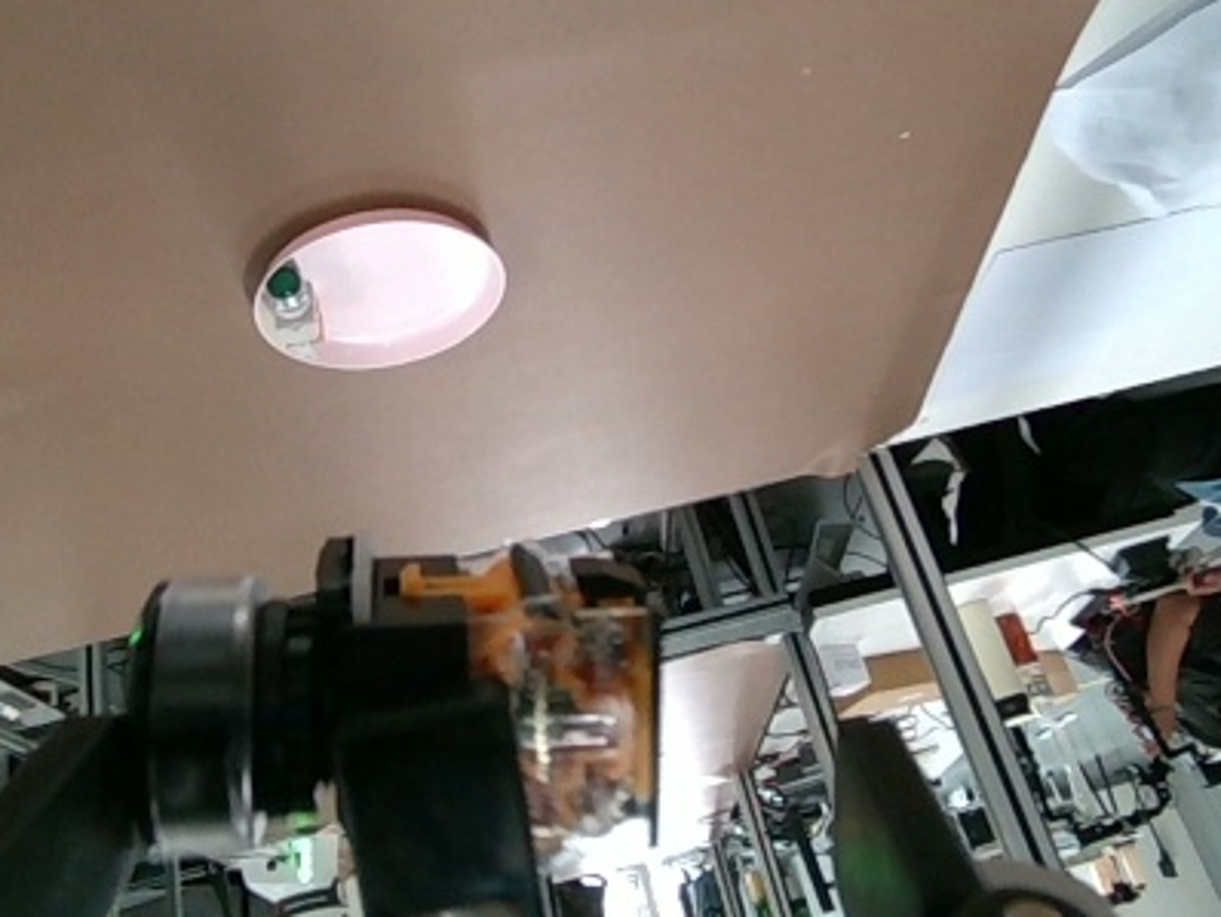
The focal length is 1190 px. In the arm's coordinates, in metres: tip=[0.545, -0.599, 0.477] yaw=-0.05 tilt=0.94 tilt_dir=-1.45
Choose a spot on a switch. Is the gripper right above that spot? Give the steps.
Switch: pixel (569, 703)
Going straight down, the gripper lands at: (484, 784)
Gap right in the image ≈ 0.014 m
Gap up in the image ≈ 0.003 m
Image right, in the arm's axes = (cos(yaw), sin(yaw)) = (cos(-0.05), sin(-0.05)) = (0.999, -0.050)
Image up, in the arm's axes = (-sin(yaw), cos(yaw)) = (0.050, 0.999)
Move = gap right × image right + gap up × image up = 0.014 × (0.999, -0.050) + 0.003 × (0.050, 0.999) = (0.014, 0.002) m
New position = tip + move = (0.545, -0.599) + (0.014, 0.002) = (0.559, -0.597) m
Distance to move = √(0.014² + 0.002²) = 0.014 m
Lined up (within 0.02 m)? 0.014 < 0.02, so yes
